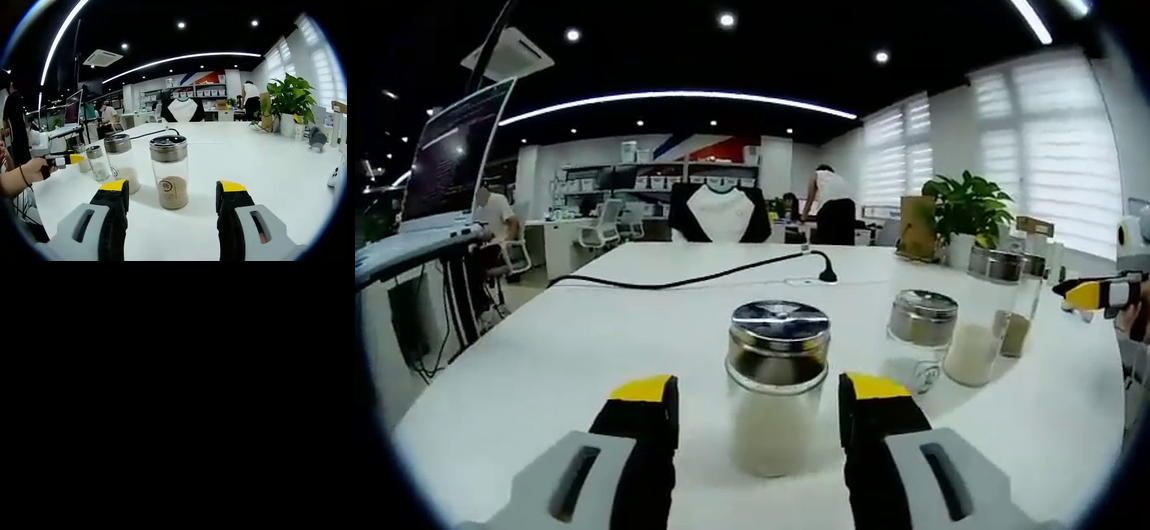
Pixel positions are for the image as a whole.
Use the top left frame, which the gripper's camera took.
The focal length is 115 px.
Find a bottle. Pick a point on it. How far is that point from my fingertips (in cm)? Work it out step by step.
Where the fingertips would meet: at (182, 177), depth ~ 12.8 cm
Bottle: at (170, 171), depth ~ 14.8 cm
Ahead = object depth - fingertip depth = 14.8 - 12.8 = 2.0 cm
Right of the fingertips ~ -1.4 cm
Down from the fingertips ~ 0.0 cm
Distance = sqrt(ahead**2 + right**2 + down**2) = sqrt(2.0**2 + (-1.4)**2 + 0.0**2) = 2.4 cm
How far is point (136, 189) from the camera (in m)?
0.213
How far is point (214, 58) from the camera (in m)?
3.824
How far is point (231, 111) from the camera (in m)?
2.449
